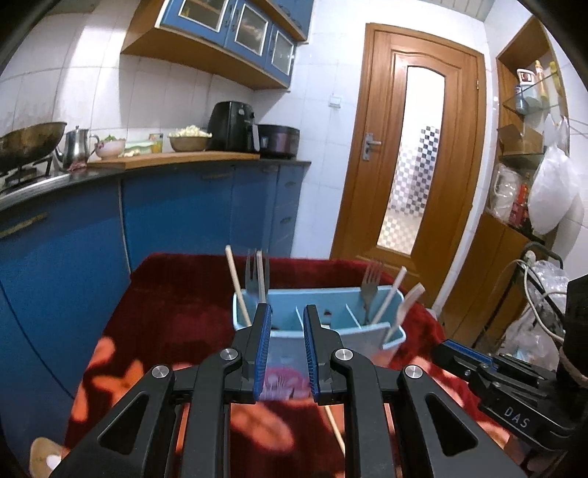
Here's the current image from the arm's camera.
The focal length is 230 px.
[request] Less than 200 centimeters from the camera: is that where point (413, 99) is? Write 1 for yes and 0 for no.
[reply] 1
[request] Estimate how far point (413, 99) lies from point (441, 268) in the physical scene. Give it in cm. No need to be exact. Reply in plain English.
[reply] The straight-line distance between point (441, 268) and point (413, 99) is 113 centimeters.
[request] Are the camera and point (253, 89) less than 60 centimeters apart? Write 1 for yes and 0 for no.
[reply] 0
[request] How far off is point (167, 155) from whoever took this picture? Give it in cm. No need to be exact. Reply in plain English.
[reply] The depth of point (167, 155) is 56 centimeters.
[request] hey which is further back, point (470, 217) or point (467, 362)
Reply in plain English.
[reply] Looking at point (470, 217) and point (467, 362), the one further back is point (470, 217).
[request] Tell me the distance from the camera to point (441, 268). Give it in cm. No need to be exact. Reply in plain English.
[reply] The image puts point (441, 268) at a depth of 130 centimeters.
[request] what depth is point (366, 215) at
Give it in cm. No need to be exact. Reply in plain English.
[reply] Relative to the camera, point (366, 215) sits at a depth of 143 centimeters.
